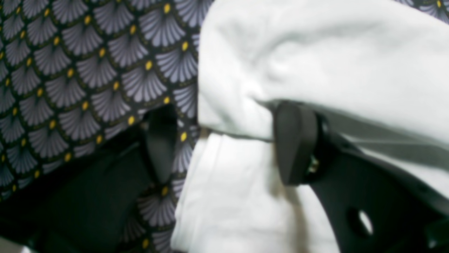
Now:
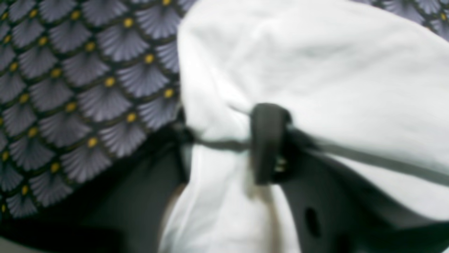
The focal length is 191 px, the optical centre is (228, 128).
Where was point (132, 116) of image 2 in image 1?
[168, 99]
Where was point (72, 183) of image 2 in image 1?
hidden
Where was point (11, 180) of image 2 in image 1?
[62, 146]
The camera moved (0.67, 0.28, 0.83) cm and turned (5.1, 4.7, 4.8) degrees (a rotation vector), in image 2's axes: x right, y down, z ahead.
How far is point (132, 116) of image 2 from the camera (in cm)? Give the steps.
In image 1: (168, 99)
Lens distortion: small
Without the rotation = (168, 99) rotated by (-5.1, -4.7, -4.8) degrees = (149, 121)
Parallax in x = 149 − 132 = 17 px
Pixels from centre = 149 − 228 = -79 px
Depth = (focal length × move right − pixels from centre × move ahead) ÷ parallax = (191 × 0.67 − (-79) × 0.83) ÷ 17 = (127.97 − (-65.57)) ÷ 17 = 193.54 ÷ 17 = 11.4 cm
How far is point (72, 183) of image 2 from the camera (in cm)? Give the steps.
In image 1: hidden, so can't triangulate
Estimated depth ≈ 11.5 cm
